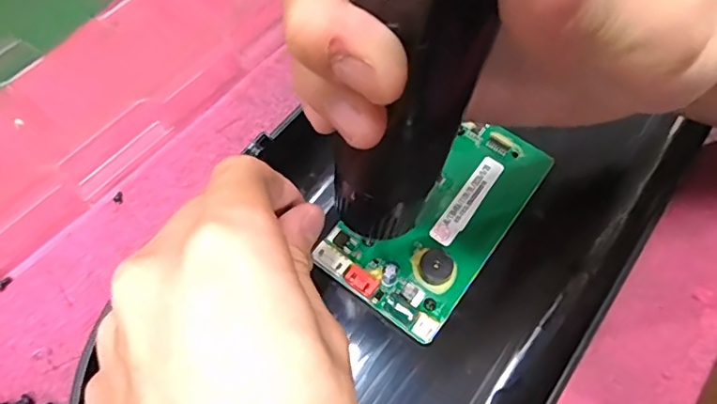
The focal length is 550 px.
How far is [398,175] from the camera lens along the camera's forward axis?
0.174m

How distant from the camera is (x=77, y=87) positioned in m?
0.269

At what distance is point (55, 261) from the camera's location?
0.771 ft

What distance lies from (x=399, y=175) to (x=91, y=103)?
173mm

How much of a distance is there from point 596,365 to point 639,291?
4.0 centimetres

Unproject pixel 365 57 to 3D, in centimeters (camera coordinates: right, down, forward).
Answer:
(0.1, -2.9, 11.1)

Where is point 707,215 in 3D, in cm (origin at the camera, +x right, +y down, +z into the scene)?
(16.1, 0.6, 25.3)

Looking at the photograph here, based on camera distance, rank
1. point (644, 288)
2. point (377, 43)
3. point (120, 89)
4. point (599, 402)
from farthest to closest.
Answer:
point (120, 89), point (644, 288), point (599, 402), point (377, 43)

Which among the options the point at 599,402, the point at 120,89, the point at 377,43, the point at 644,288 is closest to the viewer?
the point at 377,43

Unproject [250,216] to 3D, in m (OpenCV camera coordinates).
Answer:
(-0.027, 0.004, 0.138)

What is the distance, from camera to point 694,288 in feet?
0.778

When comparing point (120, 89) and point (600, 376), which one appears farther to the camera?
point (120, 89)

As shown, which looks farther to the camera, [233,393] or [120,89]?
[120,89]

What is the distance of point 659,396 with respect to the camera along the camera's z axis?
0.714 feet

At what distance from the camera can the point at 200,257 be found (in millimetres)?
130

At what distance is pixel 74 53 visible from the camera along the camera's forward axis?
0.280 m

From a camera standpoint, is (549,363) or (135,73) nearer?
(549,363)

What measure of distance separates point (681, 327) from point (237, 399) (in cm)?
19.5

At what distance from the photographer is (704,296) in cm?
23.6

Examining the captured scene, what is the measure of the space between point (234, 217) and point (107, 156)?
150 mm

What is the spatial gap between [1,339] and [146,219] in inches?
2.85

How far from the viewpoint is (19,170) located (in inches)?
9.84
